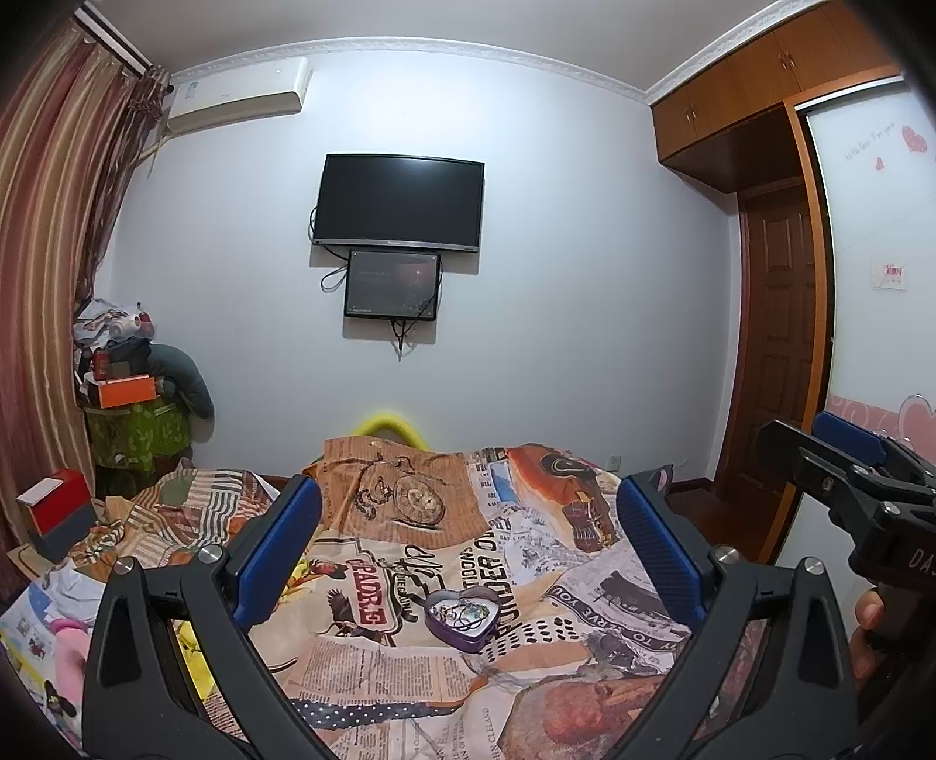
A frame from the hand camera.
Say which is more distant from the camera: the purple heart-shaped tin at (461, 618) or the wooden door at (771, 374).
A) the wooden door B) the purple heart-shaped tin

A) the wooden door

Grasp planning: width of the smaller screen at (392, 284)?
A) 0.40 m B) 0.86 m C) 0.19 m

A) 0.40 m

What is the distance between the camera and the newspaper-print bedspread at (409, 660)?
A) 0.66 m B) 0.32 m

B) 0.32 m

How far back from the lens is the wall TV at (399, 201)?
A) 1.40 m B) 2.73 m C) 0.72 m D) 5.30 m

A) 1.40 m

